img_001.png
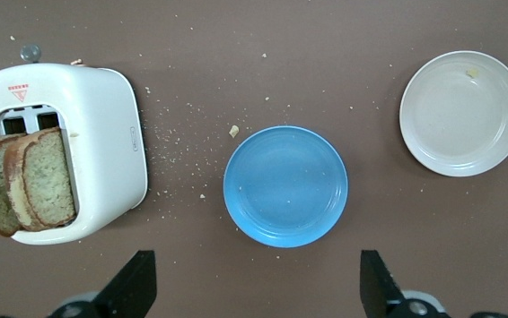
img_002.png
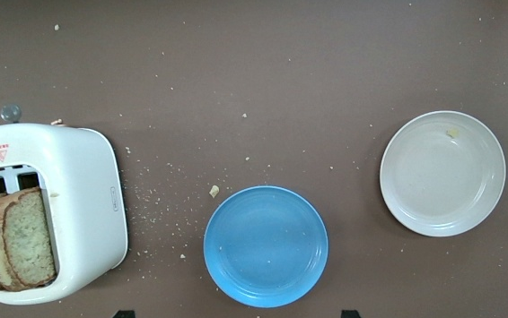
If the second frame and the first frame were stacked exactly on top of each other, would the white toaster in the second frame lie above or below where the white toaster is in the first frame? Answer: below
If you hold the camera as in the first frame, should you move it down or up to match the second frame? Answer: up
